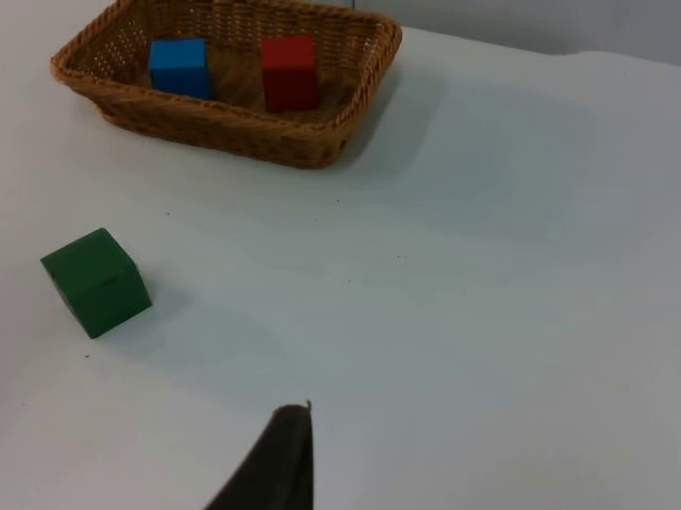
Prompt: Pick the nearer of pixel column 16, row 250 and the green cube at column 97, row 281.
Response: The green cube at column 97, row 281

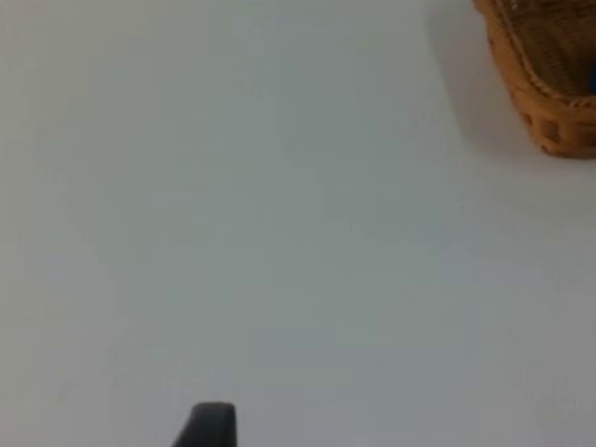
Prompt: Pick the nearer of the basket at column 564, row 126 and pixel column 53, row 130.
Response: The basket at column 564, row 126

